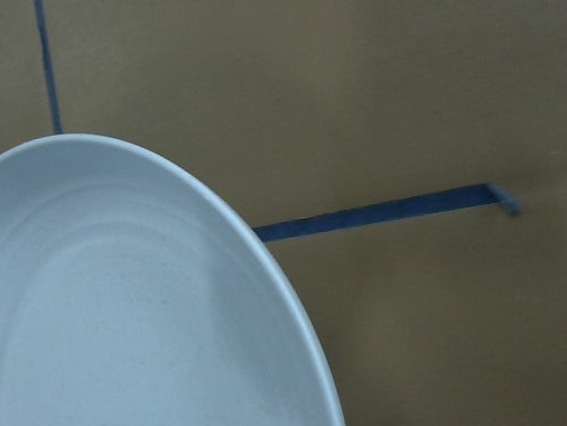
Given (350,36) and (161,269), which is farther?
(350,36)

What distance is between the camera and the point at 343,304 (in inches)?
11.14

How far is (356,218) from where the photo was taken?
27.7 centimetres

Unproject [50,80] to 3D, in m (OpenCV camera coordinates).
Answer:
(-0.180, -0.103, 0.408)

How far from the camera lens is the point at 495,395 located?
0.798ft

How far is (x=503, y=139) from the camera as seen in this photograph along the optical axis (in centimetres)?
23.6

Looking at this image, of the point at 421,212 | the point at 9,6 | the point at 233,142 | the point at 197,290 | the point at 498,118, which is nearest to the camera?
the point at 197,290

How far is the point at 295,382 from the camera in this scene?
0.527 feet

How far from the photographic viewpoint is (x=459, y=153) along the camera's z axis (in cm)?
24.7

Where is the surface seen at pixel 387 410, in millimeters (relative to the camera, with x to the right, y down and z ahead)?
(55, 105, 272)

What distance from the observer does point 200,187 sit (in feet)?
0.556

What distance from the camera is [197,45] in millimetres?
329

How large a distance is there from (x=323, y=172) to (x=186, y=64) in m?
0.121

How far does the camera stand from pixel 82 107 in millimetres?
390

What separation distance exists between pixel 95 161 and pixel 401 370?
7.17 inches

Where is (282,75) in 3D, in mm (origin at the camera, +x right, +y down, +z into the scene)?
(0, -79, 297)

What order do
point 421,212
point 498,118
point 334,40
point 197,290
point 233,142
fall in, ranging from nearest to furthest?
point 197,290
point 498,118
point 421,212
point 334,40
point 233,142

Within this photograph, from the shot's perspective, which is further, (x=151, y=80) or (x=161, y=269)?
(x=151, y=80)

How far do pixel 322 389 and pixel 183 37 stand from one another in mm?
260

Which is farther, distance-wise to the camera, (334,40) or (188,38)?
(188,38)

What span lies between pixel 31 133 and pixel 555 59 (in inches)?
14.92

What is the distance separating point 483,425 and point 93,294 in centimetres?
18.9

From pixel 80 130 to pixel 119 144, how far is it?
0.792 feet
